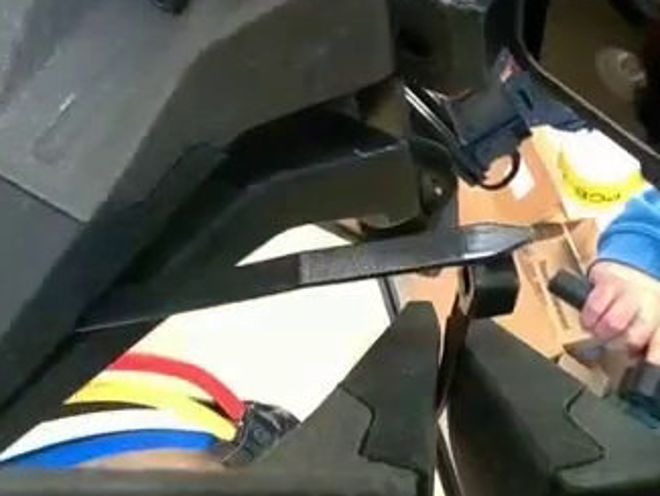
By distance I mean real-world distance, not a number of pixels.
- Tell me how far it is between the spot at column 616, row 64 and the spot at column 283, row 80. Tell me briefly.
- 5.4 centimetres or so.
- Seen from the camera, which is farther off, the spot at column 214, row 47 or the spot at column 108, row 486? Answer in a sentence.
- I think the spot at column 214, row 47.
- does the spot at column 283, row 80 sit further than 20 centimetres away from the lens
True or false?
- False.
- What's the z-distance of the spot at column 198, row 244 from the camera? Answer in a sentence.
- That's 9.0 centimetres.
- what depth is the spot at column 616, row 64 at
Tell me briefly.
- Somewhere near 9.8 centimetres.
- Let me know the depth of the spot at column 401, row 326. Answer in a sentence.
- Its depth is about 9.4 centimetres.
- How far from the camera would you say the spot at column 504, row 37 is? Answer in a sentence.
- It's roughly 9.8 centimetres from the lens.
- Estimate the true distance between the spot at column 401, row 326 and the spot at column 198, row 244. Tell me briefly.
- Roughly 3.0 centimetres.
